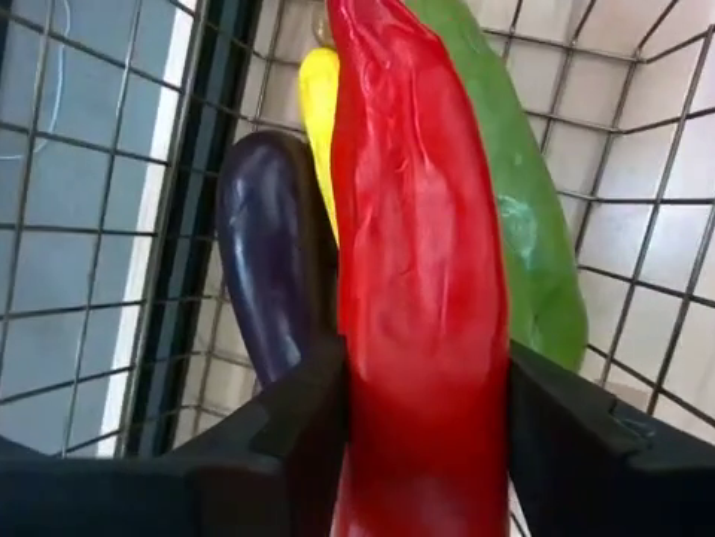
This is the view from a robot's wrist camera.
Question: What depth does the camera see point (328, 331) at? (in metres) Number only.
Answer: 0.194

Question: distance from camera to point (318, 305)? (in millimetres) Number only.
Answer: 190

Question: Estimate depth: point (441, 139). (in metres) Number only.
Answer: 0.092

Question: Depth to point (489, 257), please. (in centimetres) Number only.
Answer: 8.9

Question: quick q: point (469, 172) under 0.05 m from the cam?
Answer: No

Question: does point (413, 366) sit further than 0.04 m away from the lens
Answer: Yes

